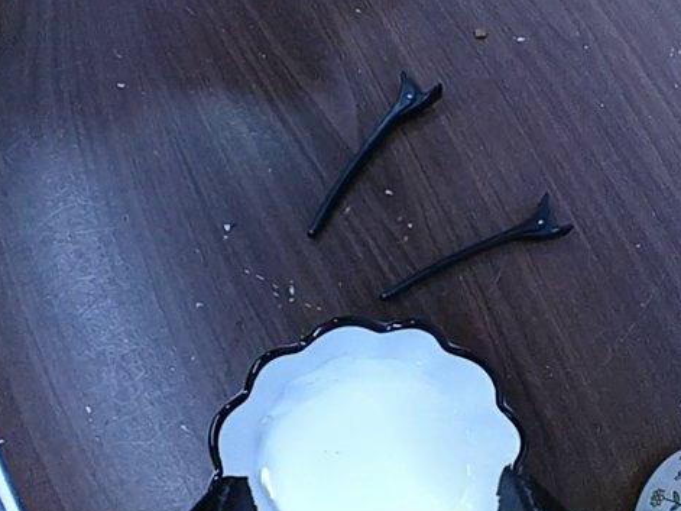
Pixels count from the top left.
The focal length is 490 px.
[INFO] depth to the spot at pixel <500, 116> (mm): 284
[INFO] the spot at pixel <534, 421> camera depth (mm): 243
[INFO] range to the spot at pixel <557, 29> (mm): 304
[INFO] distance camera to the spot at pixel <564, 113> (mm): 287
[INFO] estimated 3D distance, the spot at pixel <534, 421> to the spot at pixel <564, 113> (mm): 193
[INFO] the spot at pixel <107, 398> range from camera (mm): 237
